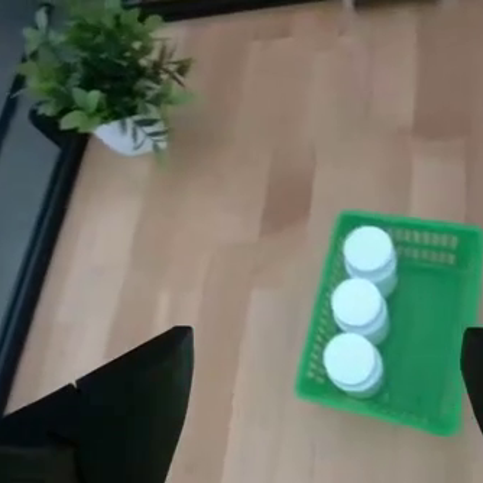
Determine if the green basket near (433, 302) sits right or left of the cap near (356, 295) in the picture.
right
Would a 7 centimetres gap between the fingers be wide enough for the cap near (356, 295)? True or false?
True.
